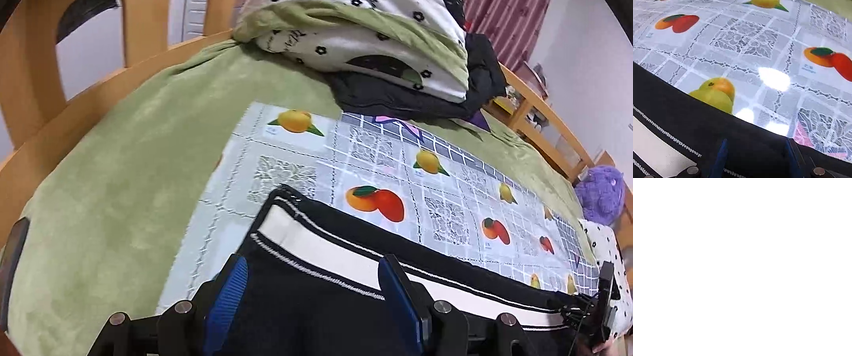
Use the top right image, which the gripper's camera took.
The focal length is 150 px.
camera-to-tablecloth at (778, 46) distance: 19 centimeters
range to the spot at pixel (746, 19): 22 centimeters
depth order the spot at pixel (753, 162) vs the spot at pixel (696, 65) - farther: the spot at pixel (696, 65)
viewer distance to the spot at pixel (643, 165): 10 centimeters
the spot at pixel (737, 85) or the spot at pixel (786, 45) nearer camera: the spot at pixel (737, 85)
